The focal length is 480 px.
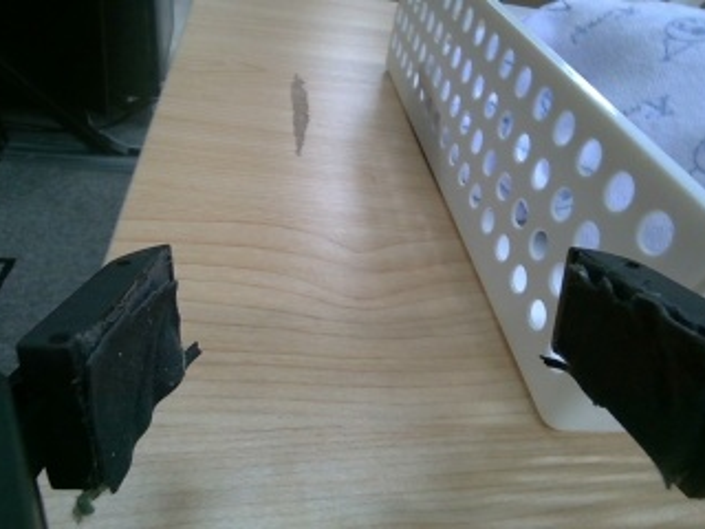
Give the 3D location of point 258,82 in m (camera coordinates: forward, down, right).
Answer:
(0.277, -0.107, -0.055)

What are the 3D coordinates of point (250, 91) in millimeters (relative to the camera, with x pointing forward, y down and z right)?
(268, -98, -58)

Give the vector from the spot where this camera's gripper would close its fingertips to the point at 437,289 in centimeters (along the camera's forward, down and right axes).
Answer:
(7.0, 0.2, 3.0)

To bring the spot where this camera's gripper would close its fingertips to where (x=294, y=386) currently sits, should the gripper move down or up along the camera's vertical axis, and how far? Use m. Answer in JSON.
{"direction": "down", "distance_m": 0.028}

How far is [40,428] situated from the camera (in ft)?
0.203

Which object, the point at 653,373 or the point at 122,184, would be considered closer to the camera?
the point at 653,373

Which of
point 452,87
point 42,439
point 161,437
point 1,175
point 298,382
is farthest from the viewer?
point 1,175

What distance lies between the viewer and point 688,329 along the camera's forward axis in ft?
0.237

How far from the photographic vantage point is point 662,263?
10.6cm

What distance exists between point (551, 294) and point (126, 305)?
114 millimetres

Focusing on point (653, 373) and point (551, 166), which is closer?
point (653, 373)

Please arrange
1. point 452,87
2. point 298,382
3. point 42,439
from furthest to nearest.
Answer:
1. point 452,87
2. point 298,382
3. point 42,439

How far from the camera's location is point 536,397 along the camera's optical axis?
15.1 centimetres

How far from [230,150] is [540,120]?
0.135 metres

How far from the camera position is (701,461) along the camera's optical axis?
7.1 centimetres

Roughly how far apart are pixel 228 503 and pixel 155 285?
0.062 m

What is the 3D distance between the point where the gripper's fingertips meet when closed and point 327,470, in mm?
48

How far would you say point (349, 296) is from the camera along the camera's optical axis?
171mm

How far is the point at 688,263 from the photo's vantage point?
10.2 cm

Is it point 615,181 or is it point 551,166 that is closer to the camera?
point 615,181

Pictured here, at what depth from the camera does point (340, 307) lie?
0.545 feet

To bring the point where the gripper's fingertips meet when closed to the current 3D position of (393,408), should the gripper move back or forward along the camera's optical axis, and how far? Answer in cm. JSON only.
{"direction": "forward", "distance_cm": 2.8}

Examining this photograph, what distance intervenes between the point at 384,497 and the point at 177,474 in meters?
0.053

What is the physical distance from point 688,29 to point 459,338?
0.155 meters

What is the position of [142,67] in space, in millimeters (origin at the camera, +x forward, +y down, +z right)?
(1256, -536, -571)

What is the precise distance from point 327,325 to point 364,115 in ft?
0.516

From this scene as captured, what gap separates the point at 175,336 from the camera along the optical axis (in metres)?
0.089
